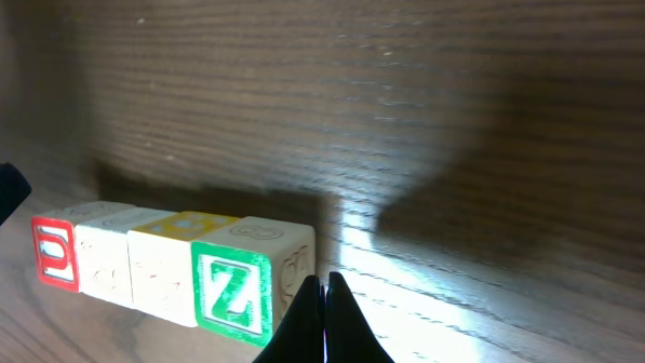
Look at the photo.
### Please tell me whether the point at (94, 38) or the point at (420, 46) is farther from the camera.
point at (94, 38)

### Distance, the point at (28, 39) to the point at (420, 46)? (in mm) A rough figure will do. Digits only.
198

### From where this photo was taken, how far away is the point at (101, 190)? (in mm) A rough figure will do. Digits only.
170

